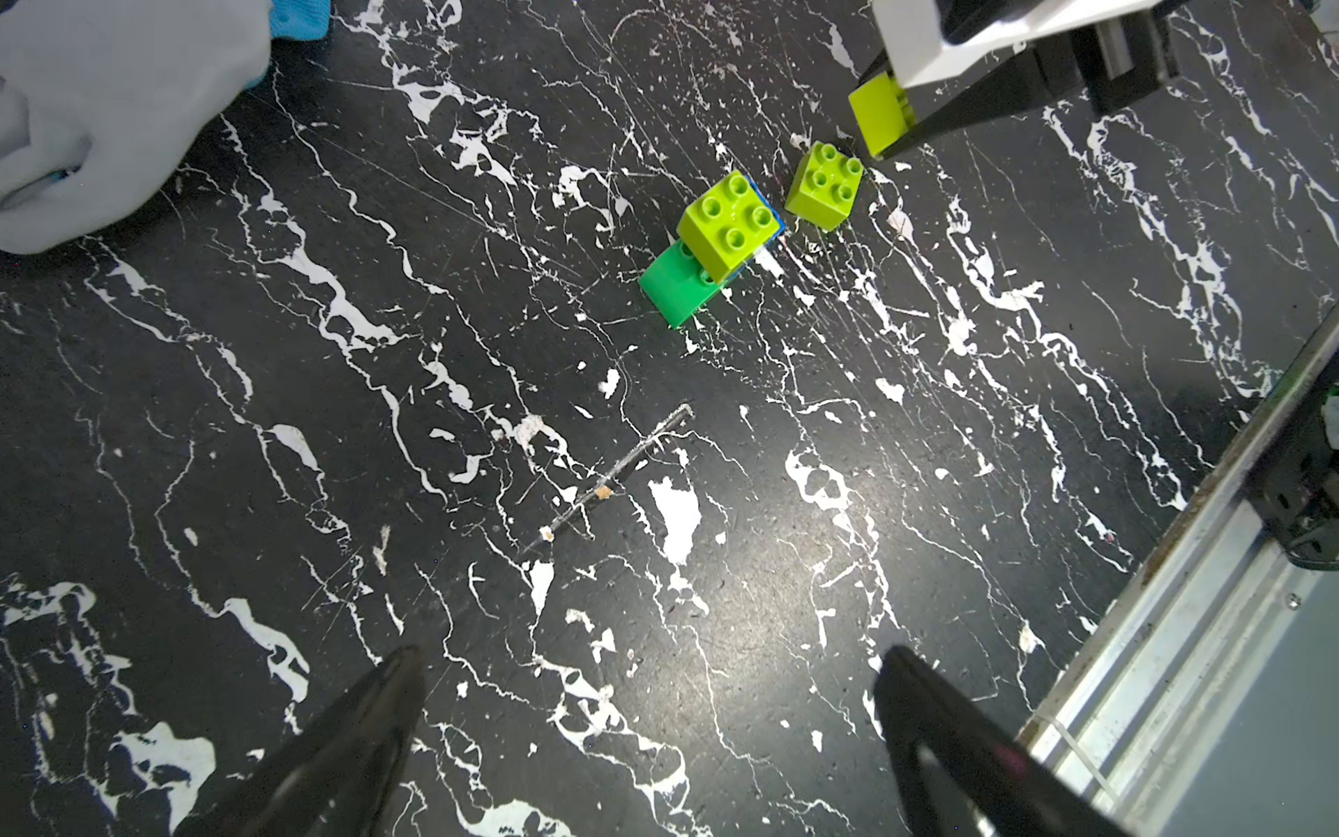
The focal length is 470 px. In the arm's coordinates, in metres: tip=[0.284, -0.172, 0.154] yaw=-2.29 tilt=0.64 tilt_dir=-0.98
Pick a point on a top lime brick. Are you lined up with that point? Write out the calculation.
Top lime brick: pixel (732, 221)
Going straight down, the gripper lands at: (602, 562)
Error right in the picture ~ 0.050 m
Error up in the picture ~ 0.141 m
Picture right, in the arm's axes = (cos(yaw), sin(yaw)) = (cos(-2.29), sin(-2.29)) = (-0.659, -0.752)
Picture up, in the arm's axes = (-sin(yaw), cos(yaw)) = (0.752, -0.659)
Move = error right * picture right + error up * picture up = 0.050 * (-0.659, -0.752) + 0.141 * (0.752, -0.659) = (0.073, -0.131) m
Target = tip + move = (0.284, -0.172) + (0.073, -0.131) = (0.357, -0.303) m
Length of the move = sqrt(0.073**2 + (-0.131)**2) = 0.150 m
Lined up (within 0.02 m)? 0.150 >= 0.02, so no
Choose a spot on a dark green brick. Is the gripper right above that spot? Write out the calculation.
Dark green brick: pixel (674, 290)
Going straight down, the gripper lands at: (602, 562)
Error right in the picture ~ 0.033 m
Error up in the picture ~ 0.127 m
Picture right, in the arm's axes = (cos(yaw), sin(yaw)) = (cos(-2.29), sin(-2.29)) = (-0.659, -0.752)
Picture up, in the arm's axes = (-sin(yaw), cos(yaw)) = (0.752, -0.659)
Move = error right * picture right + error up * picture up = 0.033 * (-0.659, -0.752) + 0.127 * (0.752, -0.659) = (0.074, -0.109) m
Target = tip + move = (0.284, -0.172) + (0.074, -0.109) = (0.358, -0.281) m
Length of the move = sqrt(0.074**2 + (-0.109)**2) = 0.132 m
Lined up (within 0.02 m)? 0.132 >= 0.02, so no
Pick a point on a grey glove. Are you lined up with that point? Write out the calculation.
Grey glove: pixel (109, 109)
Going straight down, the gripper lands at: (602, 562)
Error right in the picture ~ -0.208 m
Error up in the picture ~ 0.180 m
Picture right, in the arm's axes = (cos(yaw), sin(yaw)) = (cos(-2.29), sin(-2.29)) = (-0.659, -0.752)
Picture up, in the arm's axes = (-sin(yaw), cos(yaw)) = (0.752, -0.659)
Move = error right * picture right + error up * picture up = -0.208 * (-0.659, -0.752) + 0.180 * (0.752, -0.659) = (0.272, 0.038) m
Target = tip + move = (0.284, -0.172) + (0.272, 0.038) = (0.556, -0.134) m
Length of the move = sqrt(0.272**2 + 0.038**2) = 0.275 m
Lined up (within 0.02 m)? 0.275 >= 0.02, so no
